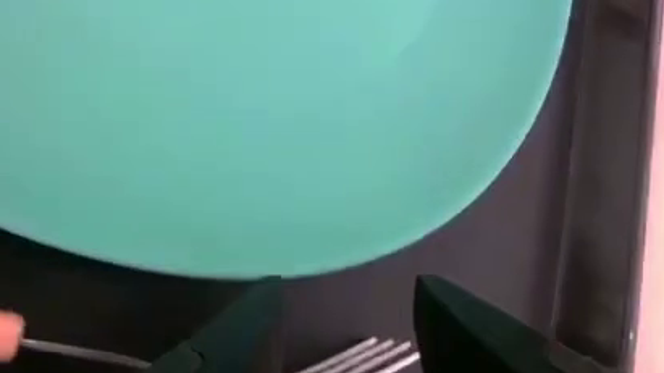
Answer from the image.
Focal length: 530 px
The distance separating the surface at <619, 110> and the surface at <419, 307> is roughly 0.163 meters.
In this image, the depth of the surface at <443, 318> is roughly 0.089 meters.
In this image, the depth of the surface at <571, 62> is roughly 0.227 meters.
Along the camera's viewing axis, the surface at <525, 54> is 0.167 meters out.
The camera sees the surface at <78, 280> at a depth of 0.105 meters.
The 3D distance between the surface at <294, 13> and the surface at <78, 280> comes to 0.085 meters.
The range from the camera to the surface at <294, 13> is 0.139 meters.
Seen from the camera, the surface at <619, 110> lies at a depth of 0.221 meters.
